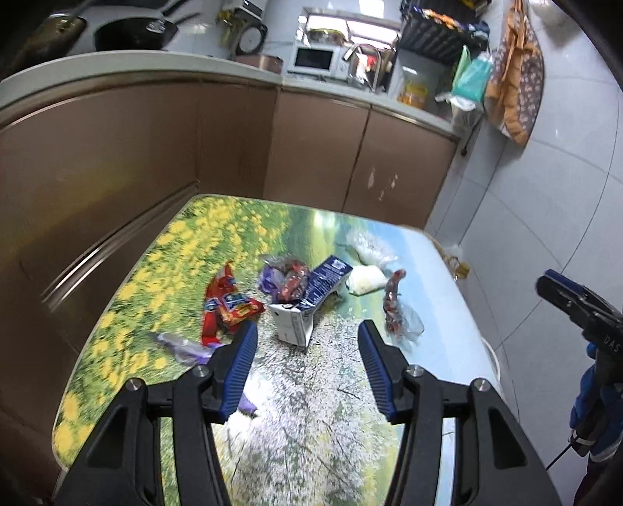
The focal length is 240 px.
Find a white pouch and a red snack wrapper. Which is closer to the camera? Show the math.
White pouch: pixel (366, 280), depth ≈ 36.4 cm
Red snack wrapper: pixel (226, 304), depth ≈ 25.3 cm
Compare the depths: 25.3 < 36.4
Answer: red snack wrapper
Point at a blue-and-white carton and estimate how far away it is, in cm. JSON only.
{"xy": [308, 300], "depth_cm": 27.8}
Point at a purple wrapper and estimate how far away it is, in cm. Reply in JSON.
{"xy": [179, 345], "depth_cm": 21.4}
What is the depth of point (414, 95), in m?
1.141
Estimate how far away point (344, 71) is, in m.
1.167
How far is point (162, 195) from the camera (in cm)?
52.5
